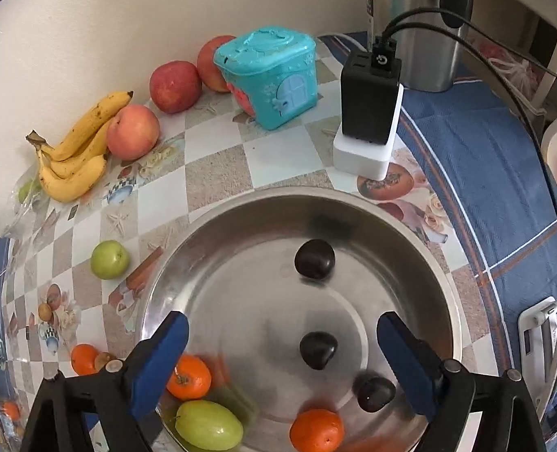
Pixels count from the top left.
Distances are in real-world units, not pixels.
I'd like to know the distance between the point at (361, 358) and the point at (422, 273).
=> Approx. 7.3 cm.
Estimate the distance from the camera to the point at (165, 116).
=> Approx. 30.3 cm.
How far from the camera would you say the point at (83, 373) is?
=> Approx. 16.0 cm.
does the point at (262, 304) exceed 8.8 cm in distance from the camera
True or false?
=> True.
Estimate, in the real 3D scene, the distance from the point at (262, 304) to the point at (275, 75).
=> Approx. 18.7 cm.
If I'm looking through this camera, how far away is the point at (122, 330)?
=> Approx. 19.8 cm.
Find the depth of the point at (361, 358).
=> Approx. 15.2 cm.
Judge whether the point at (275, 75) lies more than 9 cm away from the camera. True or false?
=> True.
